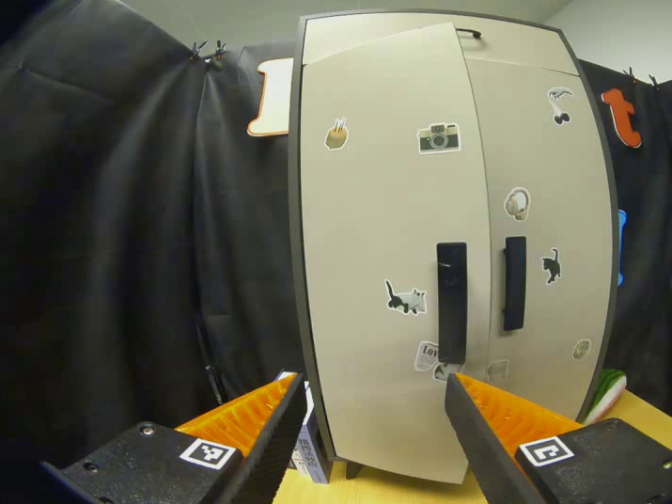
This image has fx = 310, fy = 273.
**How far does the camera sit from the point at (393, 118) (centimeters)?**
About 31.2cm

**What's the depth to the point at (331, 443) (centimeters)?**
About 45.7cm

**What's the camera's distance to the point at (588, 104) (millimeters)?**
About 288mm

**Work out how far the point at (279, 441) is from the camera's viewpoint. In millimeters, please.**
About 95mm

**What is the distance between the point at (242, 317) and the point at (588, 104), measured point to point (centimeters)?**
About 99.5cm

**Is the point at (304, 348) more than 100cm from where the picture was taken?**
No

